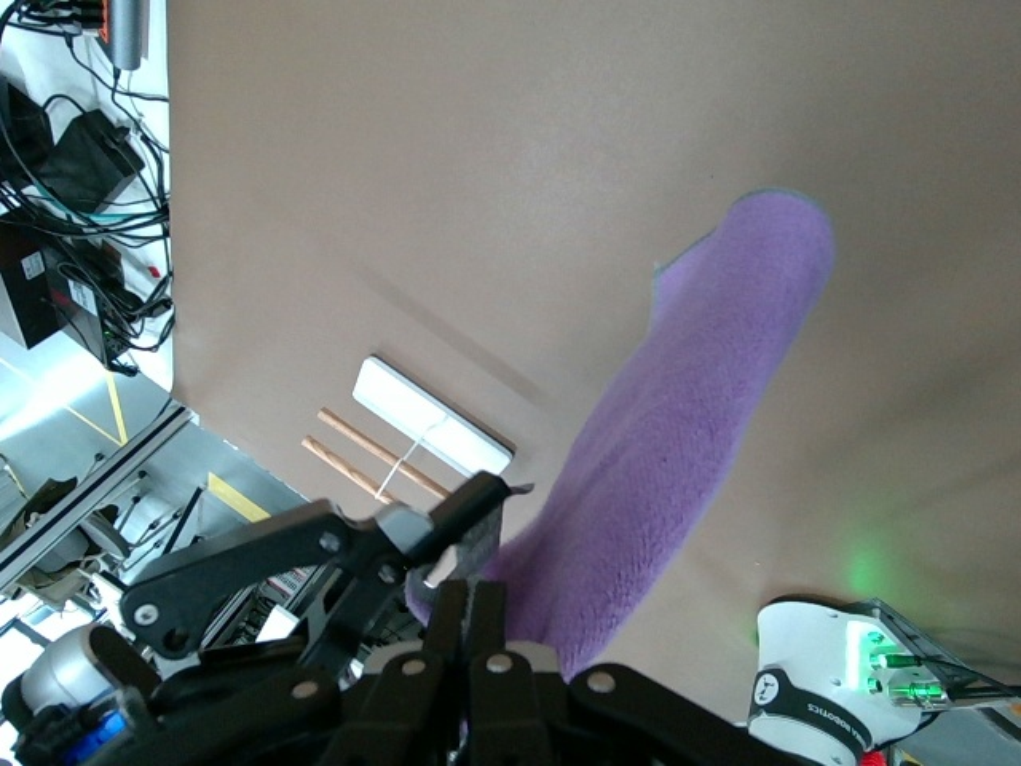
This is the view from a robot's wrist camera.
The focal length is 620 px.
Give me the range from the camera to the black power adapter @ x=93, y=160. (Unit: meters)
about 0.862m
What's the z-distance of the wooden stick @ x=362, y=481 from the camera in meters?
about 0.852m
